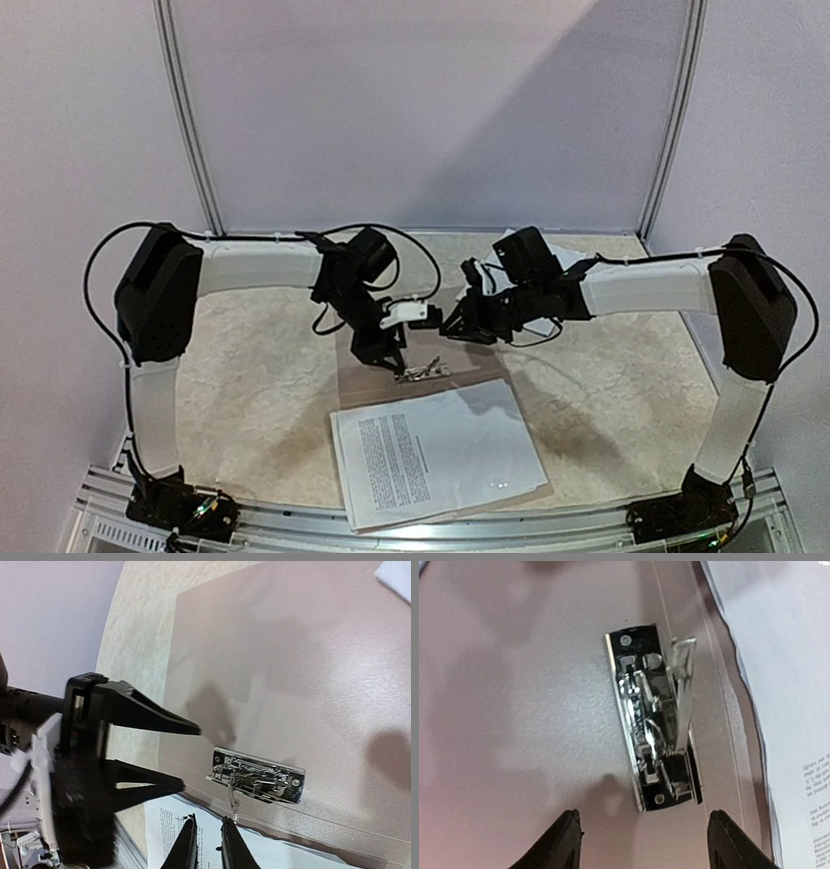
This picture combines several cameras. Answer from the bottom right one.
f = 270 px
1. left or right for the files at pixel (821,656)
Right.
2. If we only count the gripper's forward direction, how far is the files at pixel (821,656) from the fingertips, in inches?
2.8 inches.
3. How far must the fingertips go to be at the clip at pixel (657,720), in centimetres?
5.4 centimetres.
